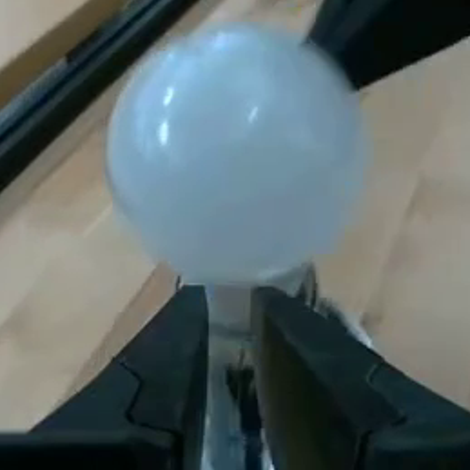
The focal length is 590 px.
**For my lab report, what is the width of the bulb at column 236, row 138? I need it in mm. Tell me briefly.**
That'd be about 54 millimetres.

